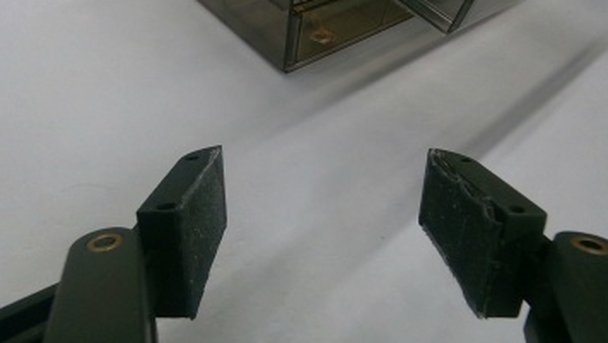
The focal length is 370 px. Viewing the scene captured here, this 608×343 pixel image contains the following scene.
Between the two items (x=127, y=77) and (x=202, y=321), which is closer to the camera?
(x=202, y=321)

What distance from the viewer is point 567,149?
7.83 inches

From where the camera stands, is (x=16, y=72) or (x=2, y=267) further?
(x=16, y=72)

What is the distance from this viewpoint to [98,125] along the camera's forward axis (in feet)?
0.542

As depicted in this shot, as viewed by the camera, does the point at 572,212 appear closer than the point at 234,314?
No

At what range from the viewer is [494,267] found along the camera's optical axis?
72 mm

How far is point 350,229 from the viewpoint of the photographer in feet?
0.494

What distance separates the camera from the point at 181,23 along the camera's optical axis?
0.220 meters

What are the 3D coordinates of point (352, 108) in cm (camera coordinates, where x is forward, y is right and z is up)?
(19.5, 2.5, 3.3)

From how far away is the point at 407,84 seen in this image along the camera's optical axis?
0.213m

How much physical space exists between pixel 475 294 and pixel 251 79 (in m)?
0.155

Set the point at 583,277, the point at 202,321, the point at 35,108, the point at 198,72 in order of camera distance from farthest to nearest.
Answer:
the point at 198,72
the point at 35,108
the point at 202,321
the point at 583,277

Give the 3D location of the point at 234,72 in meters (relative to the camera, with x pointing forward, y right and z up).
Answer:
(0.199, -0.037, 0.053)

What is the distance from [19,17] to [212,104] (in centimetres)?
12.4

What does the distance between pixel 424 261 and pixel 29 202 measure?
0.154 meters

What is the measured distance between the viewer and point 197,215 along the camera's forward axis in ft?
0.277

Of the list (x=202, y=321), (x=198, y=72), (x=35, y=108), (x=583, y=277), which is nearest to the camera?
(x=583, y=277)

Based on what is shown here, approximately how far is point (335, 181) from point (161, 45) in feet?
0.410

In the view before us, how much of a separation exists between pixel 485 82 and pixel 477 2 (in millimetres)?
122

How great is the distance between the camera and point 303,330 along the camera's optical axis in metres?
0.124

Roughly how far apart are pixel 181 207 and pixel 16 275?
0.091 metres

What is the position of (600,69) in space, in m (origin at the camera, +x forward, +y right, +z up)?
(0.251, 0.199, 0.069)

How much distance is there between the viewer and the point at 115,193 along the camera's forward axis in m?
0.146
